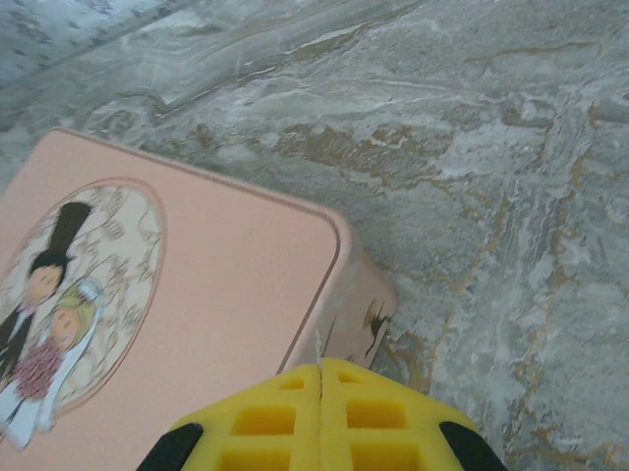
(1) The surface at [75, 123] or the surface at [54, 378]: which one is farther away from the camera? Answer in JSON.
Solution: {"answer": "surface at [75, 123]"}
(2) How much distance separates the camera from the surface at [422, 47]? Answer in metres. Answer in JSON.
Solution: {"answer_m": 0.249}
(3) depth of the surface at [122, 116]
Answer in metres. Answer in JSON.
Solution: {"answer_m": 0.376}
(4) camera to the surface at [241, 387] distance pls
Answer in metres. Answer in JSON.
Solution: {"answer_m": 0.129}
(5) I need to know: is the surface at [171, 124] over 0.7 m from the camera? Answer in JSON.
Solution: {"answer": false}
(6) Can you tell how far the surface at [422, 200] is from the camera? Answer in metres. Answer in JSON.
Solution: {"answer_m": 0.215}
